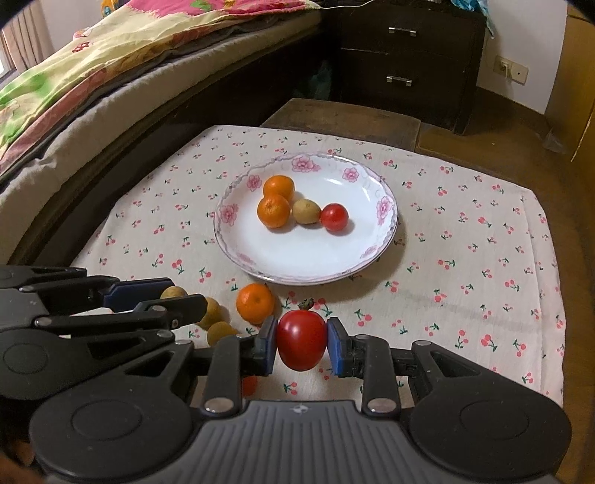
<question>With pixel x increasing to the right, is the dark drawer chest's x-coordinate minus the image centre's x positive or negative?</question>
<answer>Positive.</answer>
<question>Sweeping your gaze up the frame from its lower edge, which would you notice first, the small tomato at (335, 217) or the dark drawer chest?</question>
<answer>The small tomato.</answer>
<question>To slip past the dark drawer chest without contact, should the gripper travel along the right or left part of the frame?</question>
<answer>Left.</answer>
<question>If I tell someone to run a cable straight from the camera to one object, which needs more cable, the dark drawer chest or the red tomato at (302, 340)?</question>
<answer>The dark drawer chest.</answer>
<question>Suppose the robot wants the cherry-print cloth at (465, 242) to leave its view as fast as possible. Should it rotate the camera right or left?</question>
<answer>Left.</answer>
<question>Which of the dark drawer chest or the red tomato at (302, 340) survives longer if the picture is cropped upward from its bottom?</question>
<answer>The dark drawer chest.</answer>
